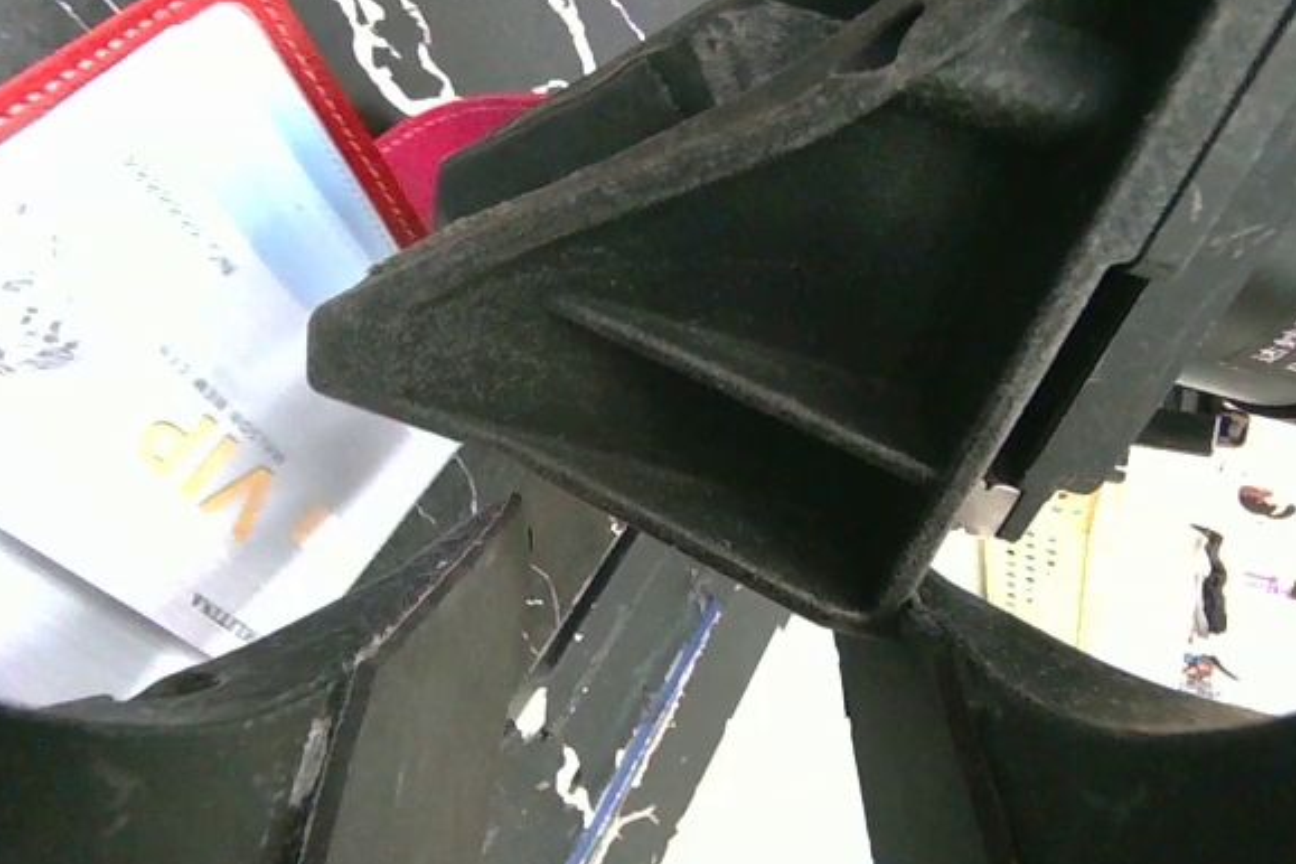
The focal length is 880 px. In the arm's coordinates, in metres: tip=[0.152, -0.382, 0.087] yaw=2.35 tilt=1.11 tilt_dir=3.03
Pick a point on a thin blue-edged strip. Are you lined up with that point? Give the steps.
Thin blue-edged strip: pixel (632, 750)
Spot straight below the gripper: (399, 461)
Error right in the image ~ 0.093 m
Error up in the image ~ -0.133 m
Image right, in the arm's axes = (cos(yaw), sin(yaw)) = (cos(2.35), sin(2.35)) = (-0.703, 0.711)
Image up, in the arm's axes = (-sin(yaw), cos(yaw)) = (-0.711, -0.703)
Move = error right * image right + error up * image up = 0.093 * (-0.703, 0.711) + (-0.133) * (-0.711, -0.703) = (0.029, 0.160) m
New position = tip + move = (0.152, -0.382) + (0.029, 0.160) = (0.181, -0.222) m
Distance to move = sqrt(0.029**2 + 0.160**2) = 0.163 m
Lined up (within 0.02 m)? 0.163 >= 0.02, so no
